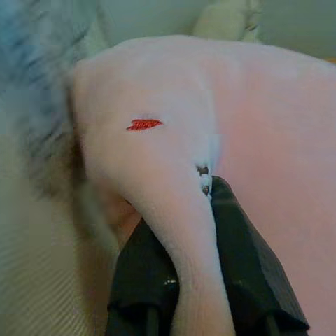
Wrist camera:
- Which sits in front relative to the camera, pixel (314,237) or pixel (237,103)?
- Pixel (314,237)
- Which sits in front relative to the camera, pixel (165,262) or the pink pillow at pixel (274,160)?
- Pixel (165,262)
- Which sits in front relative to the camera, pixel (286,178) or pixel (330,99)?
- Pixel (286,178)
